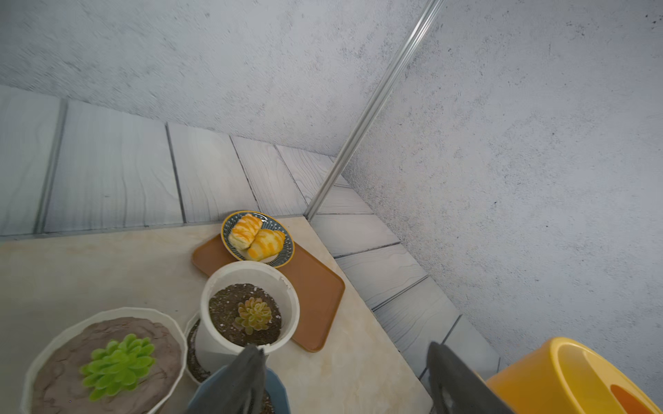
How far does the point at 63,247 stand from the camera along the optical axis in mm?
422

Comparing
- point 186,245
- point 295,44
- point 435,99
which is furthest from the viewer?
point 435,99

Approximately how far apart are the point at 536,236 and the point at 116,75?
0.86m

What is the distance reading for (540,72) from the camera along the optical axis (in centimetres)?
51.2

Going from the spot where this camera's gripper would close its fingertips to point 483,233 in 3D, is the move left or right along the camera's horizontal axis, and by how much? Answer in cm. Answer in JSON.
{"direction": "right", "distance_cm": 37.7}

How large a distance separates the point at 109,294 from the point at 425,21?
0.91 meters

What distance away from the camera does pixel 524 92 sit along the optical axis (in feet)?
1.75

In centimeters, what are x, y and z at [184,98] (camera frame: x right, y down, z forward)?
(-29.4, -21.6, 44.1)

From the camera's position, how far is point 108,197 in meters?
0.45

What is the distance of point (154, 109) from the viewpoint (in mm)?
422

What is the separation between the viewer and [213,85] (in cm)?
45.6

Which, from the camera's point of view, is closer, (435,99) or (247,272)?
(247,272)

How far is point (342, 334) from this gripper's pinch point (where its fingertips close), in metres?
0.59

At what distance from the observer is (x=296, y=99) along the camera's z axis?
0.59 m

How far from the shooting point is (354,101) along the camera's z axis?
718 mm

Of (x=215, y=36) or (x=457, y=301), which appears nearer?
(x=215, y=36)

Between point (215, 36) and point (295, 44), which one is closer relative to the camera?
point (215, 36)

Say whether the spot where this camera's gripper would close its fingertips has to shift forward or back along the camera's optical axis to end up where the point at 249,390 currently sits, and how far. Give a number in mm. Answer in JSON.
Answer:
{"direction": "back", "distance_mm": 18}

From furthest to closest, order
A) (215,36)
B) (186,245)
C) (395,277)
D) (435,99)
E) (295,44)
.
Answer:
(395,277)
(435,99)
(186,245)
(295,44)
(215,36)

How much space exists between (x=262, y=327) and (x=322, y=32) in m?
0.59

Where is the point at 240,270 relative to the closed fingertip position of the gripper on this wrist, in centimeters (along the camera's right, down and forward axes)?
(-19.1, 4.3, 35.4)

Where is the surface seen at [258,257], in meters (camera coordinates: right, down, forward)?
(-0.214, 0.095, 0.612)

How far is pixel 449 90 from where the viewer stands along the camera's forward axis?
0.63m

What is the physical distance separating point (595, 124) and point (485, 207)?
0.801ft

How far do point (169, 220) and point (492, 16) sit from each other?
0.91m

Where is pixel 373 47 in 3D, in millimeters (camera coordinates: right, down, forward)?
(91, -431, 621)

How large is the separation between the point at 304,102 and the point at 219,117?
8.57 inches
